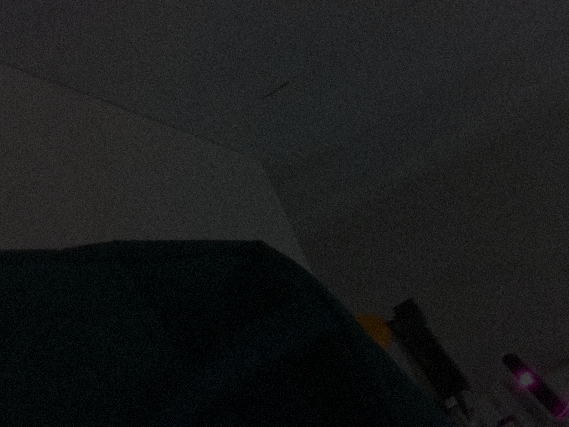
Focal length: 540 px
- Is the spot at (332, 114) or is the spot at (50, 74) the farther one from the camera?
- The spot at (332, 114) is deeper.
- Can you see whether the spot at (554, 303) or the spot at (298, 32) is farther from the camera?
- The spot at (554, 303) is further.
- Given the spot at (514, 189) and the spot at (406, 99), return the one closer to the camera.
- Looks like the spot at (406, 99).
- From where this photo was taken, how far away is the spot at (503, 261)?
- It's about 153.0 centimetres away.
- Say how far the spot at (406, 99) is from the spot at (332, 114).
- Straight line: 15.1 centimetres.
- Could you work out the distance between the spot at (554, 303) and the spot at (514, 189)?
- Roughly 33.4 centimetres.
